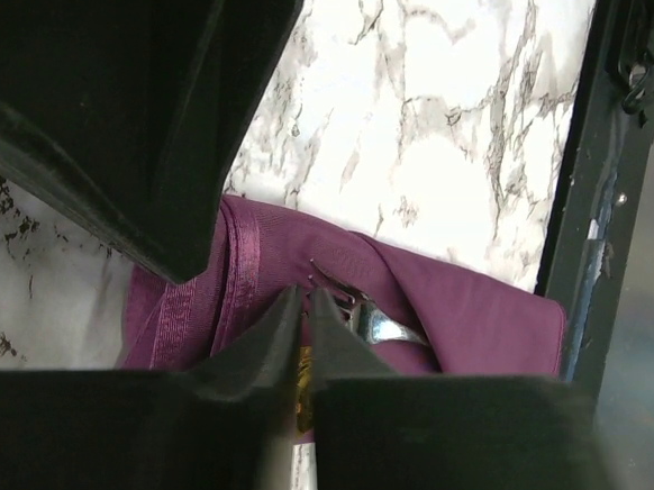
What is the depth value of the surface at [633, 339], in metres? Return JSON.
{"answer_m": 0.421}
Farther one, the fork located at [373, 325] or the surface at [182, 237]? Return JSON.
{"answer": "fork located at [373, 325]"}
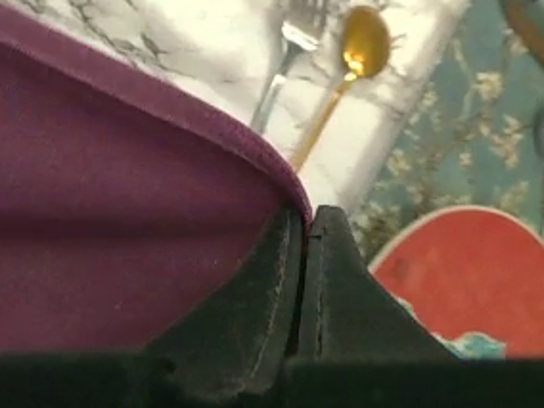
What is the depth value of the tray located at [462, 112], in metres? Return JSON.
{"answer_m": 0.519}
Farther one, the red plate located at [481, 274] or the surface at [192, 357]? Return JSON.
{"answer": "red plate located at [481, 274]"}
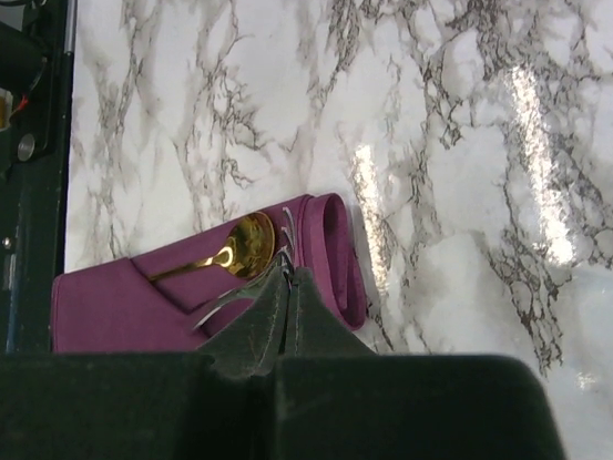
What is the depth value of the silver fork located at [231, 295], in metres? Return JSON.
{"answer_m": 0.274}
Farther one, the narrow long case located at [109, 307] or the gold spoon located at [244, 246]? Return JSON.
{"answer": "narrow long case"}
